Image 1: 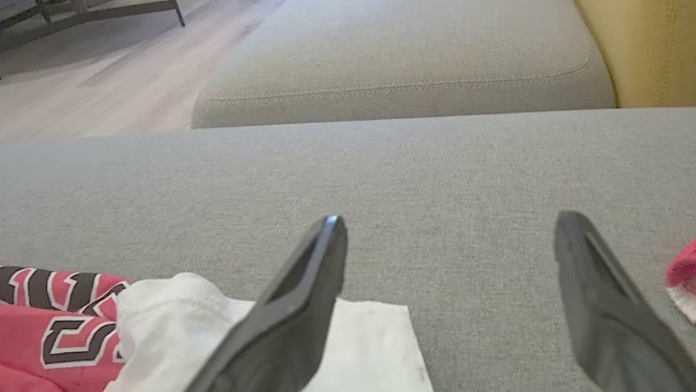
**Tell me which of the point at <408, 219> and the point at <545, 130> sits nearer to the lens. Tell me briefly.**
Looks like the point at <408, 219>.

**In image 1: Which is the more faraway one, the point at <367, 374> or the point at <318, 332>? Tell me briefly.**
I think the point at <367, 374>.

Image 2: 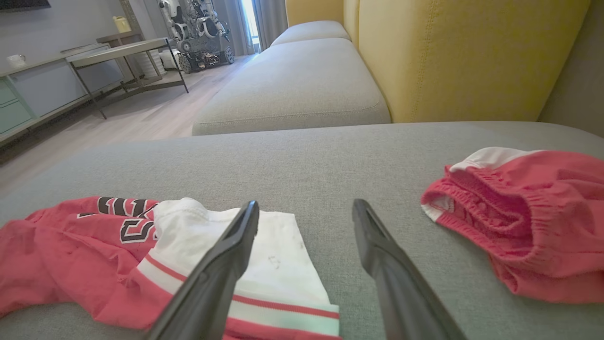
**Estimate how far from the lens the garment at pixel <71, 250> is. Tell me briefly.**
22.5cm.

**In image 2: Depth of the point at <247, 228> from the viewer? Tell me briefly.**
Somewhere near 9.2cm.

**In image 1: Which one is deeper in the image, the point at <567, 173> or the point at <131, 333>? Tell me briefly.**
The point at <567, 173> is further away.

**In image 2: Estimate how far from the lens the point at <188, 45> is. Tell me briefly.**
Roughly 290.3cm from the viewpoint.

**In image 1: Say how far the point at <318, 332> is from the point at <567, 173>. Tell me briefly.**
roughly 28.9cm

